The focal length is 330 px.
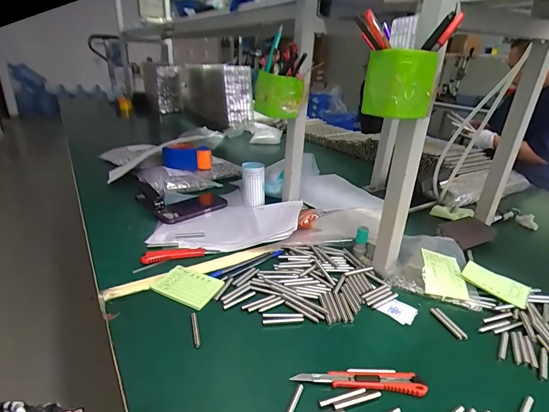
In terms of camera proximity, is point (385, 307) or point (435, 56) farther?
point (385, 307)

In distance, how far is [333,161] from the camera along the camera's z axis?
4.878 ft

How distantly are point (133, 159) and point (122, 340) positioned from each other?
0.813m

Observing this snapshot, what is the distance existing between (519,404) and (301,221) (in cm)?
44.9

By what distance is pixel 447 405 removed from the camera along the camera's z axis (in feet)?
1.222

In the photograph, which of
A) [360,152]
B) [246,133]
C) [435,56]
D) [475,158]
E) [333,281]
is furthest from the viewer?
[246,133]

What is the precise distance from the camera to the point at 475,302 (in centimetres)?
53.8

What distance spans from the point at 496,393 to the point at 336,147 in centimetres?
118.1

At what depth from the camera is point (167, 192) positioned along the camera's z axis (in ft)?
2.975

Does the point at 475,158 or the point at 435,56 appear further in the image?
the point at 475,158

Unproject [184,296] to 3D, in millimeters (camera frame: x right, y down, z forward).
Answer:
(-141, 141, 522)

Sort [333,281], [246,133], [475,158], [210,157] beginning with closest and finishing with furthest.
[333,281] < [210,157] < [475,158] < [246,133]

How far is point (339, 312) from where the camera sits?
1.657 ft

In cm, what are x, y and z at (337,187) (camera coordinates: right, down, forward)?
(19.1, -5.5, 101.0)

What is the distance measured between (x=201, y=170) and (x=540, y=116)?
1.459 meters

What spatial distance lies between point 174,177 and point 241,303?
0.545 meters

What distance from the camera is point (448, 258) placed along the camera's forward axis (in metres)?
0.612

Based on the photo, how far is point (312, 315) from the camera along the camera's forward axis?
49.2cm

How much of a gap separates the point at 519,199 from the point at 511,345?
71.2 cm

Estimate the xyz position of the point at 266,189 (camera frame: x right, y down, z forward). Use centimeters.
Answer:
(-2.0, -4.4, 86.9)

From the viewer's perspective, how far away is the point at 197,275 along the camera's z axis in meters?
0.564

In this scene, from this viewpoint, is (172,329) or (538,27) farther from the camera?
(538,27)

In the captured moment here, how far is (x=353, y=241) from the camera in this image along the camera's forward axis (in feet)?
2.171
